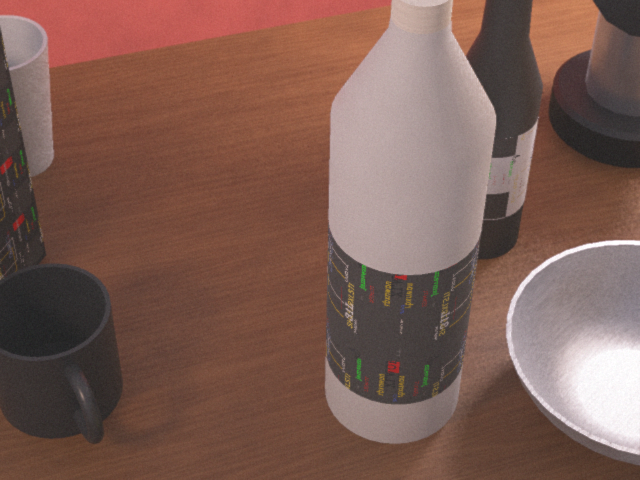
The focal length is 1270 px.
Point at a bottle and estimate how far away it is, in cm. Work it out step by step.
Position in the image: (404, 227)
Opposite edges: (328, 219), (481, 223)
Apparent span = sqrt((481 - 328)**2 + (223 - 219)**2) = 153 px
Real span ~ 8.5 cm
Depth = focal length * real span / apparent span = 1270 * 8.5 / 153 = 70.6 cm
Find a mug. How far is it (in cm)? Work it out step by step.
Position in the image: (54, 326)
Opposite edges: (61, 264), (61, 437)
Apparent span = 437 - 264 = 173 px
Real span ~ 11.0 cm
Depth = focal length * real span / apparent span = 1270 * 11.0 / 173 = 80.8 cm
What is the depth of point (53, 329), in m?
0.85
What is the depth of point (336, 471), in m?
0.79
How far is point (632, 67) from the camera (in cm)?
96.1
